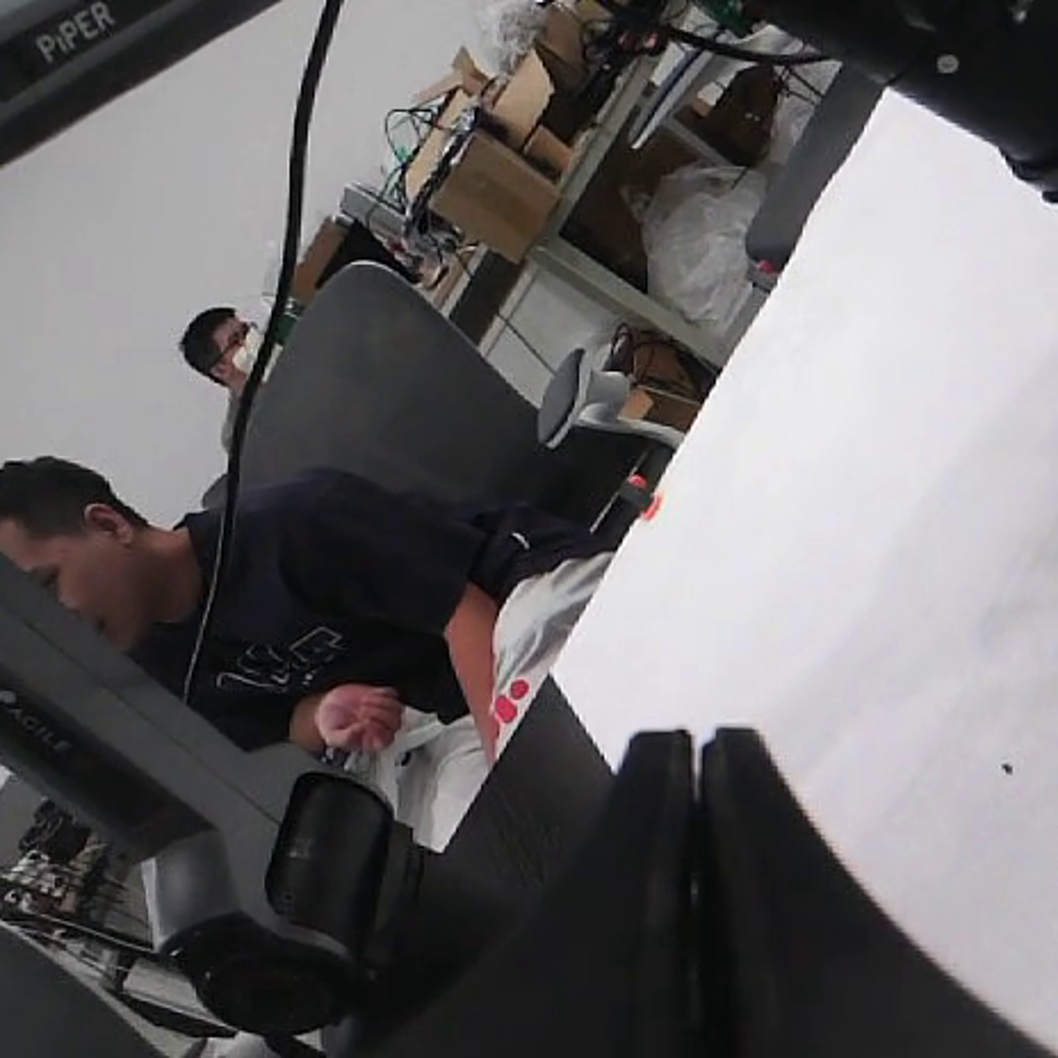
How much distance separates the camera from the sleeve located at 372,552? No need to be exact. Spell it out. Four feet.
